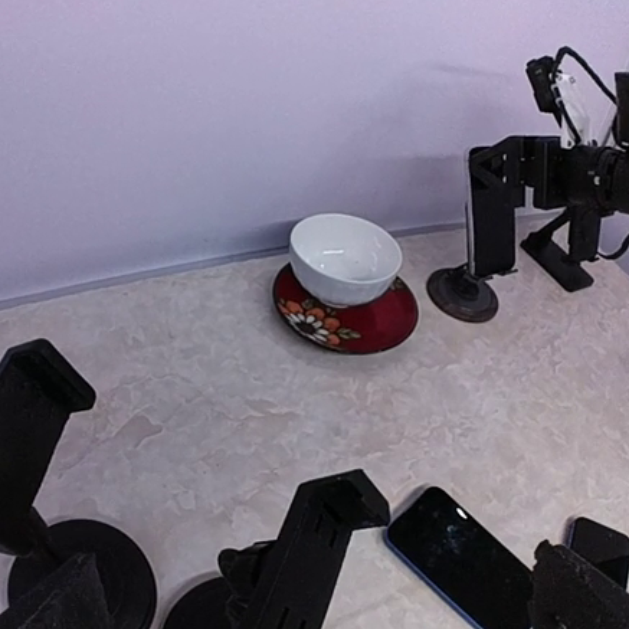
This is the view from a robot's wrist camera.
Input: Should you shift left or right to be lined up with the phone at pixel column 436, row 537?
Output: right
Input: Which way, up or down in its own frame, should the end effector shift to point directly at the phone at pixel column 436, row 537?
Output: down
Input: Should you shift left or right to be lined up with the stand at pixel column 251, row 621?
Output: left
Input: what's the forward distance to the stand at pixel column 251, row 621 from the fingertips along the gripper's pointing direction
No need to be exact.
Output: ~0.02 metres
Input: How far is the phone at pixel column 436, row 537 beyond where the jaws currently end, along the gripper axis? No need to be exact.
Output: ~0.21 metres
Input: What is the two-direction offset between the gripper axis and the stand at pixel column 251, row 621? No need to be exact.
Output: 0.02 metres to the left / 0.05 metres down
